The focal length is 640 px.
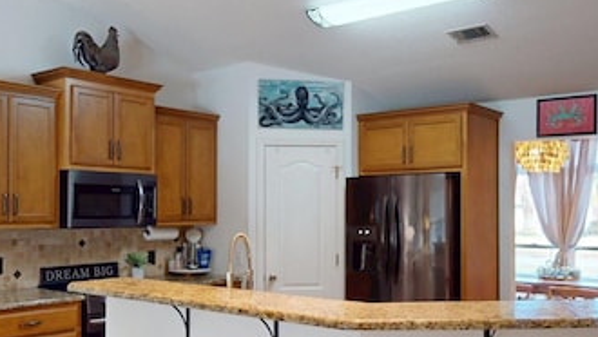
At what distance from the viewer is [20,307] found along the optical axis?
12.3 feet

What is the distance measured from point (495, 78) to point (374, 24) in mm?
1090

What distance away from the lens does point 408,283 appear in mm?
4613

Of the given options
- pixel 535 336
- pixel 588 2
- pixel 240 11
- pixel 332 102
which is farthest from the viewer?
pixel 332 102

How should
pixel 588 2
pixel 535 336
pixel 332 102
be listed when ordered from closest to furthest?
1. pixel 535 336
2. pixel 588 2
3. pixel 332 102

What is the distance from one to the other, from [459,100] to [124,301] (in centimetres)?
323

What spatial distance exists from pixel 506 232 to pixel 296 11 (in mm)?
2316

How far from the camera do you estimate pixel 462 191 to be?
460cm

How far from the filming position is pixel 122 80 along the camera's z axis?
14.8 ft

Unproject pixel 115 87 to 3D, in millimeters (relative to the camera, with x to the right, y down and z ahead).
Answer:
(-1274, -555, 4495)

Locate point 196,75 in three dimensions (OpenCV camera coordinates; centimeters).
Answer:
(-87, -79, 551)

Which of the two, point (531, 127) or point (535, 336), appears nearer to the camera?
point (535, 336)

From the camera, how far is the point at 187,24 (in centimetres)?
470

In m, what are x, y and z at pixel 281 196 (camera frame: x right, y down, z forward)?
(-0.14, 0.23, 5.10)

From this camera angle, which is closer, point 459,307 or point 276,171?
point 459,307

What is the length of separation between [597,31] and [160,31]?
9.98ft

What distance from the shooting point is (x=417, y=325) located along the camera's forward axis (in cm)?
195

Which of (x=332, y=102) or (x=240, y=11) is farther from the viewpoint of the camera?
(x=332, y=102)

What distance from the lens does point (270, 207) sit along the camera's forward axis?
5099mm

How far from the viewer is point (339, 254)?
5078 mm

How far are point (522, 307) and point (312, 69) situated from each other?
3.10 metres

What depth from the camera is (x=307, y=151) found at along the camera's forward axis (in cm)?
513

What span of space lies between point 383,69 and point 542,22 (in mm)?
1273
